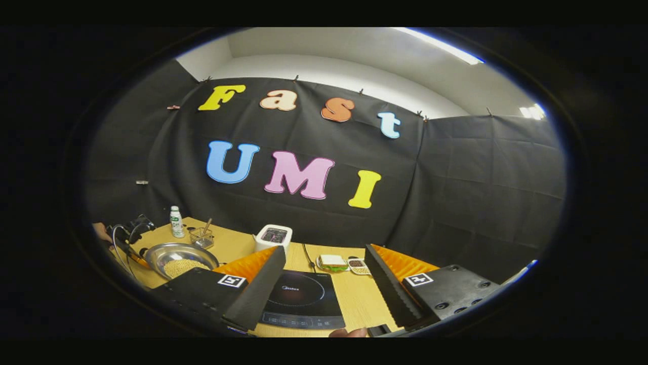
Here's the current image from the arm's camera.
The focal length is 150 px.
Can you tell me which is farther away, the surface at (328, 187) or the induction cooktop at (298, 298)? the surface at (328, 187)
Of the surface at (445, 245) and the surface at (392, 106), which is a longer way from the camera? the surface at (392, 106)
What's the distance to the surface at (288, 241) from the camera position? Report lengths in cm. approx. 55.8 cm
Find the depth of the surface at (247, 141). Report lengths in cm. approx. 75.0 cm
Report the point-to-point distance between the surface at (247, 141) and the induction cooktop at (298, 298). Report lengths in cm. approx. 89.0 cm
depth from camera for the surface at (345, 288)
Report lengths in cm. approx. 46.2 cm
